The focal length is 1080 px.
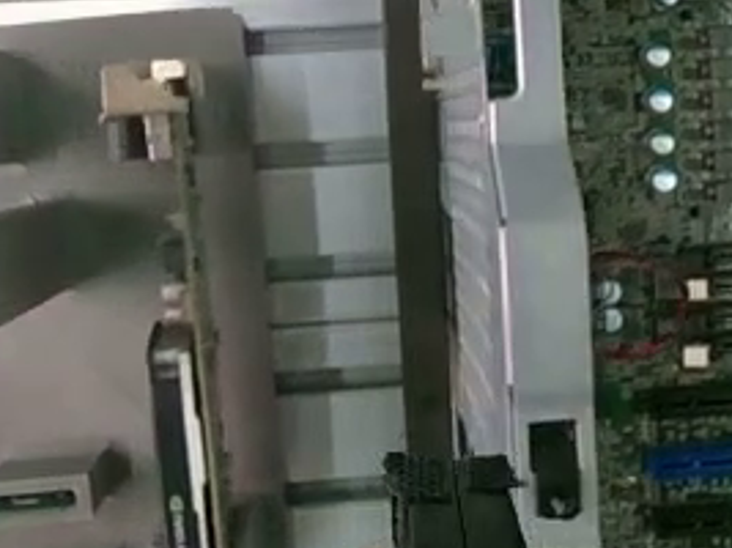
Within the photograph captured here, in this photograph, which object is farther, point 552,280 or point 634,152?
point 634,152

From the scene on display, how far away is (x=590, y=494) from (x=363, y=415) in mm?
177

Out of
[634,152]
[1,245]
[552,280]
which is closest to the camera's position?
[552,280]

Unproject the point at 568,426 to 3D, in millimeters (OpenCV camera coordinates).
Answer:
(40, 30, 218)

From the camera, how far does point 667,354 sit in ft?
1.208

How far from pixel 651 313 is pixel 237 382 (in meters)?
0.143

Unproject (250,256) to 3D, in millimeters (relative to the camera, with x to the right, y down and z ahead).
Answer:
(-39, -7, 376)

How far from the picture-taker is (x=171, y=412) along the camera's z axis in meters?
0.305

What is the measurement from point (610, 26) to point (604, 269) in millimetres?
82

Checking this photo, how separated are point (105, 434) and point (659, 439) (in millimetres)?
189

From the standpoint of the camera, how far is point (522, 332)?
0.214 m

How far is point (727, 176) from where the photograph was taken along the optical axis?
1.180ft

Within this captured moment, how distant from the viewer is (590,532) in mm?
220

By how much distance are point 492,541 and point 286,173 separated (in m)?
0.263

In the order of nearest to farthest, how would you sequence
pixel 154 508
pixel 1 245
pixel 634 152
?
pixel 1 245 < pixel 634 152 < pixel 154 508

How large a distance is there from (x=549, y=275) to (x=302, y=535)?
214mm

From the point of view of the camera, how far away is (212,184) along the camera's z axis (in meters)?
0.371

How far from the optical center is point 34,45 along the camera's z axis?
0.364 metres

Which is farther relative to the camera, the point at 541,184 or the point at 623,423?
the point at 623,423

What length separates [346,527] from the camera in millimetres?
396

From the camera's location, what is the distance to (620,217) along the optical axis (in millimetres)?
362

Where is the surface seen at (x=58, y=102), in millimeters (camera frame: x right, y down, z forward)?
(-104, -58, 366)

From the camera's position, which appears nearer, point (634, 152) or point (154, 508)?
point (634, 152)
